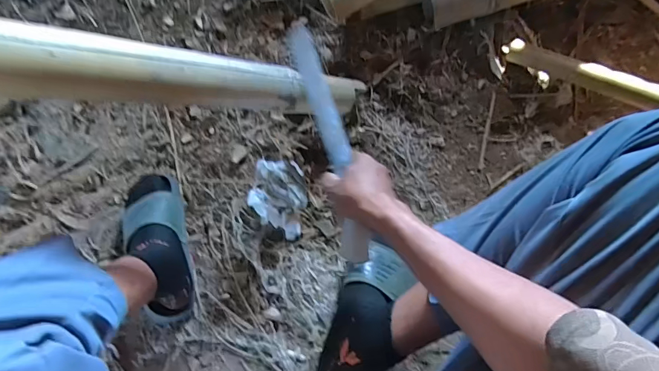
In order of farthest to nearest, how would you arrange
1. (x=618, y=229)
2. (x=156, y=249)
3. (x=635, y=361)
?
(x=156, y=249) → (x=618, y=229) → (x=635, y=361)

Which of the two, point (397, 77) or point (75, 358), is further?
point (397, 77)

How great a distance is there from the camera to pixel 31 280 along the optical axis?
0.409 m

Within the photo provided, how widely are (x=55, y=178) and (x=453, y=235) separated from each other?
80.8 centimetres

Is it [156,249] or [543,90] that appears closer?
[156,249]

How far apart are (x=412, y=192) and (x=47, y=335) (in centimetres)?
57.2

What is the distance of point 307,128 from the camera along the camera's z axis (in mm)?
794

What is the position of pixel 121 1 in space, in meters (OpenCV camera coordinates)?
(-0.512, -0.452, 0.993)

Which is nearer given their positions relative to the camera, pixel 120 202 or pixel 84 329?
pixel 84 329

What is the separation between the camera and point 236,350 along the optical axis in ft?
2.308

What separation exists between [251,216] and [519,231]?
0.497m

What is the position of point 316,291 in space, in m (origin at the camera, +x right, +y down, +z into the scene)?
(-0.023, 0.188, 0.715)

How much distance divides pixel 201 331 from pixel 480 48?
78.0cm

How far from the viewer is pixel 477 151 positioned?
76.9 centimetres

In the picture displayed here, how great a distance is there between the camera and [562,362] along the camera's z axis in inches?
10.91

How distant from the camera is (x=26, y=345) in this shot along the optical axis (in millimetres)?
293

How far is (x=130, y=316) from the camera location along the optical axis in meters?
0.755

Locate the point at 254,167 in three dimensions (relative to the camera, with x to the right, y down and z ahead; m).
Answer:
(-0.150, -0.035, 0.803)

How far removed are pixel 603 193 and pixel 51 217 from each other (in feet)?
3.096

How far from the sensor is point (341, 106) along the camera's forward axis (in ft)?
2.433

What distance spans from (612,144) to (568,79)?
0.451m

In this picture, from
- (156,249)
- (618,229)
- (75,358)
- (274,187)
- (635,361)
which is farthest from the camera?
(274,187)

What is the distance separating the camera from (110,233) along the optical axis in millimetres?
823
